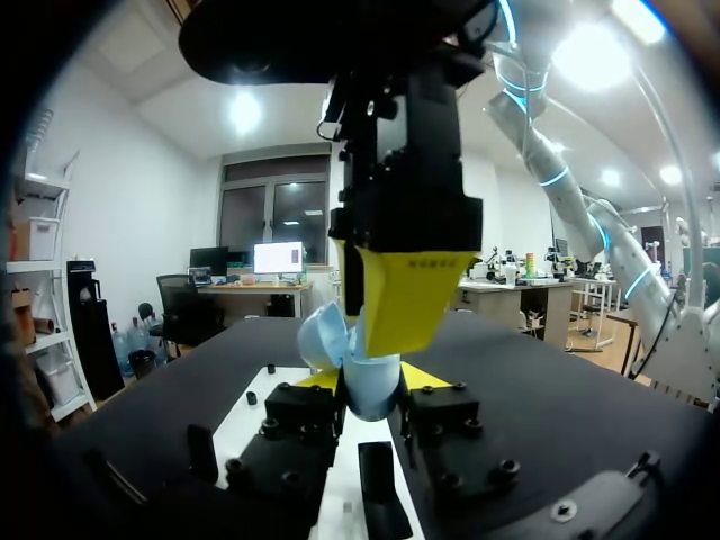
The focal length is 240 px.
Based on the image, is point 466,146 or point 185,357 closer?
point 185,357

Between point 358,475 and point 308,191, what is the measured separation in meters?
3.070

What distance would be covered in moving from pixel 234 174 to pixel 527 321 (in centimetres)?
379.3

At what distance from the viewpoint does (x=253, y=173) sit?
2785 millimetres

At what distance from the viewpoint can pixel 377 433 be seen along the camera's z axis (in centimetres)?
17.2

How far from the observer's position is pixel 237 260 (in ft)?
8.871

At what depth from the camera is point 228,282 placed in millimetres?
2077

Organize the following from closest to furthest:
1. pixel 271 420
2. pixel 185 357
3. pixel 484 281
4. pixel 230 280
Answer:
pixel 271 420
pixel 185 357
pixel 484 281
pixel 230 280

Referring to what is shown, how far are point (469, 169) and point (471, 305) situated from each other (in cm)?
212.0

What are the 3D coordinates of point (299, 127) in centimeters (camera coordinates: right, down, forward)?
(-82.7, -172.4, 229.4)

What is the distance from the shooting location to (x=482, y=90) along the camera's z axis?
1.541 meters

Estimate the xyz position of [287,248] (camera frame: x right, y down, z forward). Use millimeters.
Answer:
(-781, -253, 2124)

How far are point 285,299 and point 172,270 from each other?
1490mm

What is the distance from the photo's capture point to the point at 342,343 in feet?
0.317

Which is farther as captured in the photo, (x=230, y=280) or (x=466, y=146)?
(x=466, y=146)

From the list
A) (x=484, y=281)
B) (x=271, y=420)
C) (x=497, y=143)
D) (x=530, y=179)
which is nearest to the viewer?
(x=271, y=420)

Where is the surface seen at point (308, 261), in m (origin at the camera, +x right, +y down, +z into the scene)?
(-0.754, -0.164, 2.826)

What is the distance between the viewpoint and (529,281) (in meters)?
1.367

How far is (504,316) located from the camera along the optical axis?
4.431 feet

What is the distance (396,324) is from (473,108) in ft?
8.967

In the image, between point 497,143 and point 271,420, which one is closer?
point 271,420

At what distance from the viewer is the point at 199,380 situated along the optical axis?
23.6 cm

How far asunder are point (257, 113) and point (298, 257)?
5.469 ft
